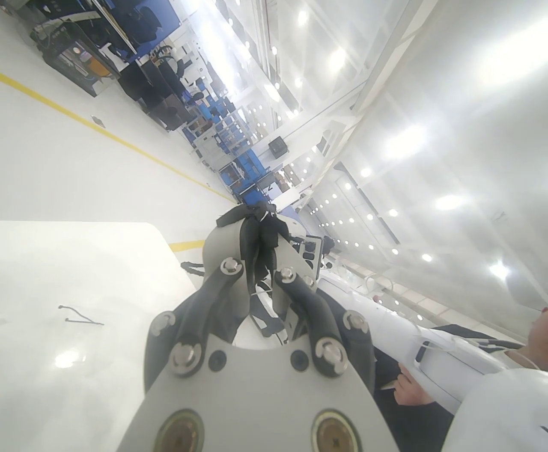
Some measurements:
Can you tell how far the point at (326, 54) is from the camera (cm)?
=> 683 cm
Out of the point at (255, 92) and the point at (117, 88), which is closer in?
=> the point at (117, 88)
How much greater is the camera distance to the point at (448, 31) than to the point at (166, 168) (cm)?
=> 121 cm
